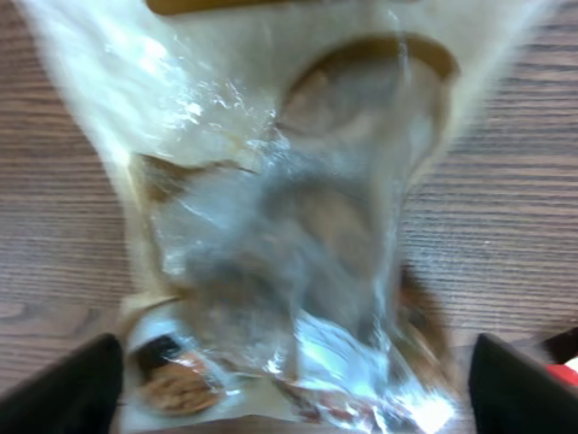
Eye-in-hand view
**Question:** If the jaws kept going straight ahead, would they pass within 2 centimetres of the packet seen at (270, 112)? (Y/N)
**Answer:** N

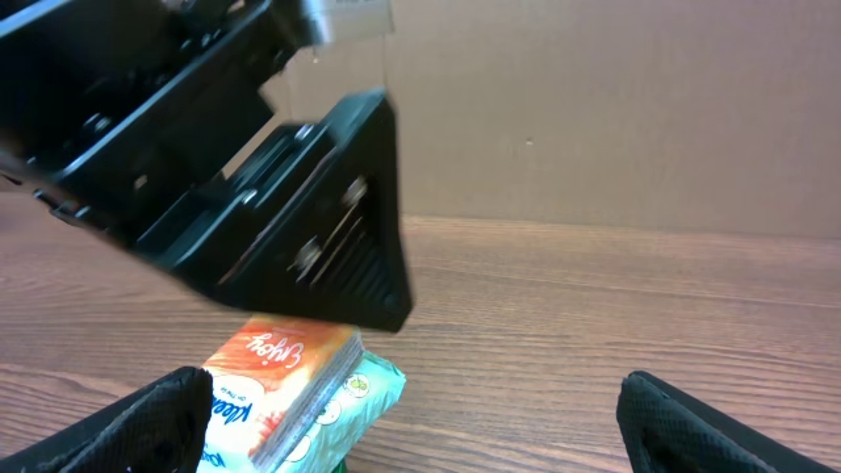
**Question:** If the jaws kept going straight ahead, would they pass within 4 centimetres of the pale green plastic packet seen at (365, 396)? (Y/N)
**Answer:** N

